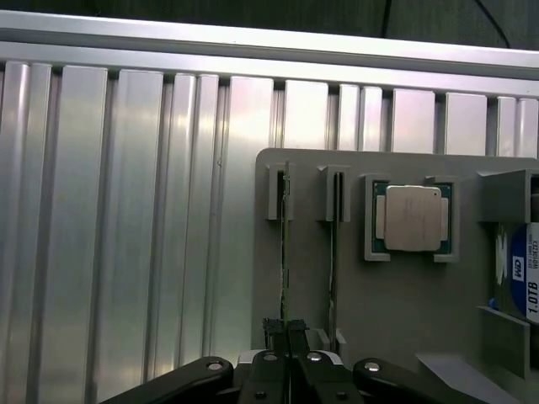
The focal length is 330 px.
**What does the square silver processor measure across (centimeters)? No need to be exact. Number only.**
4

